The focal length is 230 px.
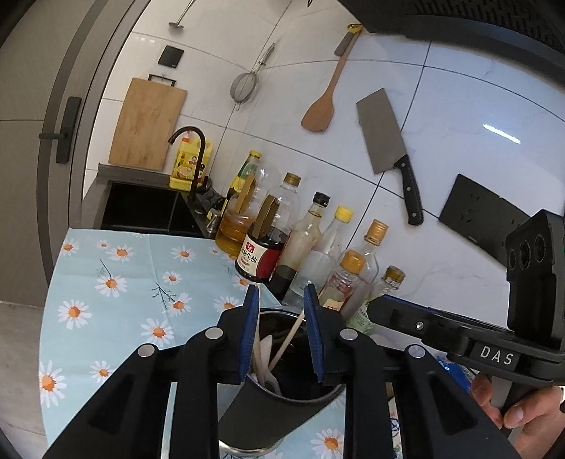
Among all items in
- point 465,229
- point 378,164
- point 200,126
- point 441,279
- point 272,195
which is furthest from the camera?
point 200,126

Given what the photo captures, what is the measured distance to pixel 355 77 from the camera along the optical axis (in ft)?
1.475

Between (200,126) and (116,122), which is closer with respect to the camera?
(116,122)

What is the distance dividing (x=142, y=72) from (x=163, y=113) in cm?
21.4

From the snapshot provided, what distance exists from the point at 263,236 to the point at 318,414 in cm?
37.5

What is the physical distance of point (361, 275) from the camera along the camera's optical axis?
1.191 feet

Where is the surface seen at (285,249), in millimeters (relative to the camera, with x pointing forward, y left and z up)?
(479, -6, -43)

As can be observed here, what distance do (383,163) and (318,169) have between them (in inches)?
6.79

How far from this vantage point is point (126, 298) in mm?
304

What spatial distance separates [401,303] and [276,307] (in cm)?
36.0

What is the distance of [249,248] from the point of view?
0.507 metres

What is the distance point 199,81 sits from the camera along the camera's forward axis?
2.516ft

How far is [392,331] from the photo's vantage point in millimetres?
347

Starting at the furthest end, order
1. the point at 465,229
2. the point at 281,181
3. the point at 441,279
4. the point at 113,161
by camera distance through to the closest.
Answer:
1. the point at 113,161
2. the point at 281,181
3. the point at 441,279
4. the point at 465,229

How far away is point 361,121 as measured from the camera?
43.0 centimetres

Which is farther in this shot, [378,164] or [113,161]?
[113,161]

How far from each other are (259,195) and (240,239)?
0.125 m

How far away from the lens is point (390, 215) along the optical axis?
1.259ft

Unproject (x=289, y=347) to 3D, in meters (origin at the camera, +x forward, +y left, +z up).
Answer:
(0.207, -0.007, -0.120)

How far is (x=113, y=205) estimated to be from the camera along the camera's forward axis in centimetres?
71.7

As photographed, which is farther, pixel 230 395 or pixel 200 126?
pixel 200 126

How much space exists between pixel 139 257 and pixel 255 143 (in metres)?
0.534

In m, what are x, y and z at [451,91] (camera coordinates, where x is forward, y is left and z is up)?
(0.278, -0.322, 0.265)
